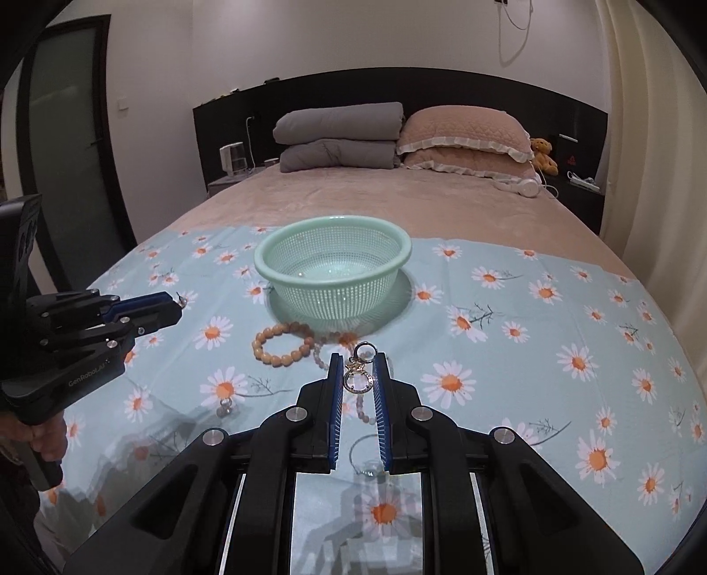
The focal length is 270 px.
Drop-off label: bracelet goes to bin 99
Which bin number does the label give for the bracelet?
Bin 99
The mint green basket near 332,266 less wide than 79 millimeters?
No
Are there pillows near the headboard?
Yes, there are.
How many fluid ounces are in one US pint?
16 fluid ounces
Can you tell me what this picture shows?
A gripper holds some small shiny jewelry over a bed partly covered with a daisy-print cloth, with a mint green basket and a beaded bracelet on the cloth and another gripper held at the left.
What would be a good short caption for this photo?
Gripper picking up jewelry on a bed
